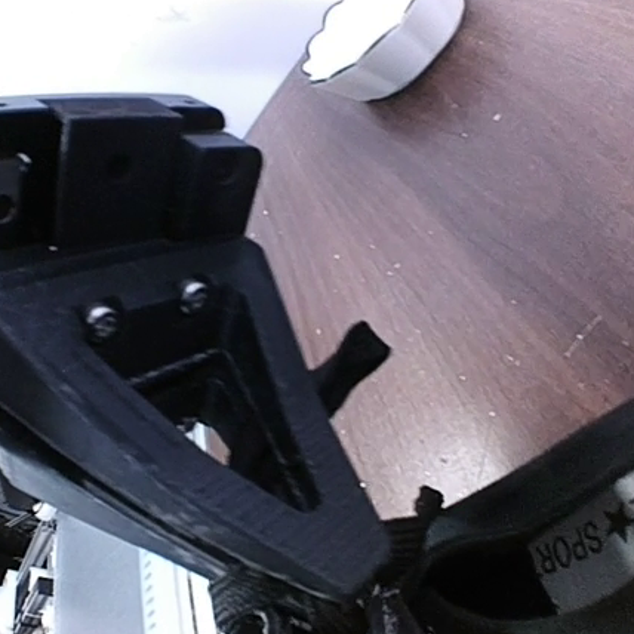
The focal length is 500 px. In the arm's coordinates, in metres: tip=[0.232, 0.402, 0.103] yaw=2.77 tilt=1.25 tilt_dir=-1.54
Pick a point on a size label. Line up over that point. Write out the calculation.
Size label: pixel (596, 550)
Spot straight below the gripper: (326, 602)
Gap right in the picture ≈ 0.032 m
Gap up in the picture ≈ 0.009 m
Picture right, in the arm's axes = (cos(yaw), sin(yaw)) = (cos(2.77), sin(2.77)) = (-0.932, 0.363)
Picture up, in the arm's axes = (-sin(yaw), cos(yaw)) = (-0.363, -0.932)
Move = gap right * picture right + gap up * picture up = 0.032 * (-0.932, 0.363) + 0.009 * (-0.363, -0.932) = (-0.033, 0.003) m
Target = tip + move = (0.232, 0.402) + (-0.033, 0.003) = (0.199, 0.405) m
Length of the move = sqrt((-0.033)^2 + 0.003^2) = 0.033 m
Lined up to begin with (within 0.02 m)? 0.033 >= 0.02, so no
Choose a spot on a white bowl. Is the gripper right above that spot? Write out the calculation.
White bowl: pixel (388, 28)
Spot straight below the gripper: (326, 602)
Gap right in the picture ≈ 0.034 m
Gap up in the picture ≈ 0.293 m
Picture right, in the arm's axes = (cos(yaw), sin(yaw)) = (cos(2.77), sin(2.77)) = (-0.932, 0.363)
Picture up, in the arm's axes = (-sin(yaw), cos(yaw)) = (-0.363, -0.932)
Move = gap right * picture right + gap up * picture up = 0.034 * (-0.932, 0.363) + 0.293 * (-0.363, -0.932) = (-0.138, -0.261) m
Target = tip + move = (0.232, 0.402) + (-0.138, -0.261) = (0.094, 0.141) m
Length of the move = sqrt((-0.138)^2 + (-0.261)^2) = 0.295 m
Lined up (within 0.02 m)? 0.295 >= 0.02, so no
